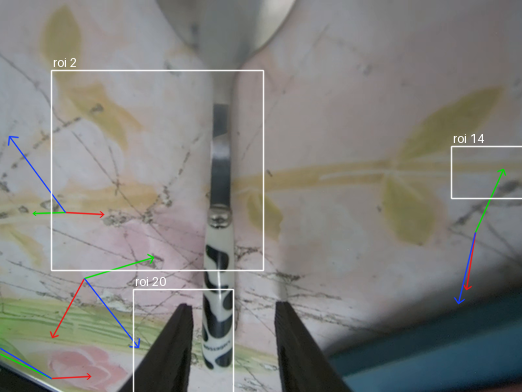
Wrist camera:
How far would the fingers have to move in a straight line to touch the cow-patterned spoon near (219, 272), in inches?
Estimated at 1.1 in.
